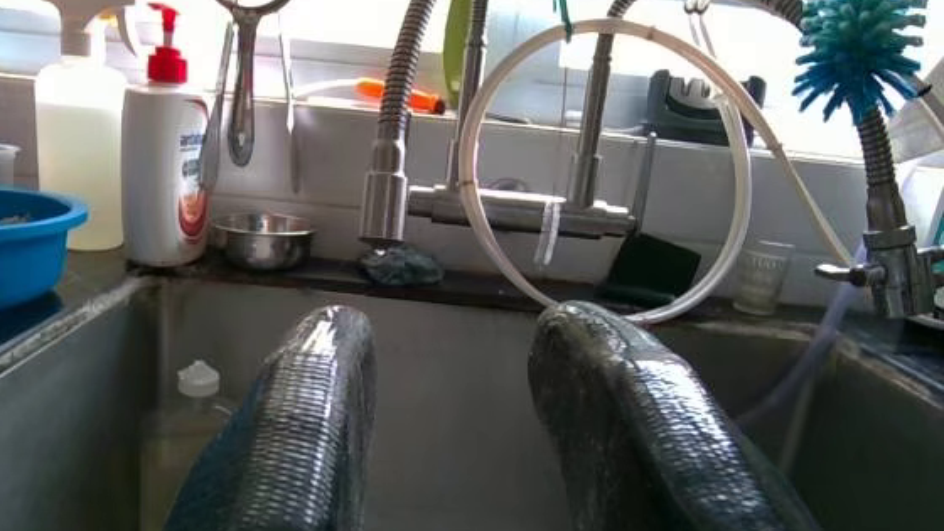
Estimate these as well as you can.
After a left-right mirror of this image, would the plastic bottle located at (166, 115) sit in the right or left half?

Right.

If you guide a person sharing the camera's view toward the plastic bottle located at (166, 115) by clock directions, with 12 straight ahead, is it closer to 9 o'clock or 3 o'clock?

9 o'clock.

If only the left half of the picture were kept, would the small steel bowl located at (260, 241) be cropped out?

No.

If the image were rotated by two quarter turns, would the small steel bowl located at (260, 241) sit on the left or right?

Right.

